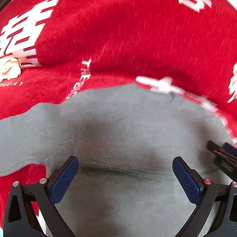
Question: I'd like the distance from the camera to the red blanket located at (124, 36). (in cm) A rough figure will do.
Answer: 23 centimeters

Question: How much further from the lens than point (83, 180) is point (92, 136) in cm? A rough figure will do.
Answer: 5 centimeters

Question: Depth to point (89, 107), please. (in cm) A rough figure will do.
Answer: 21 centimeters

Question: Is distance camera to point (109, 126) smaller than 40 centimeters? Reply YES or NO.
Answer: YES

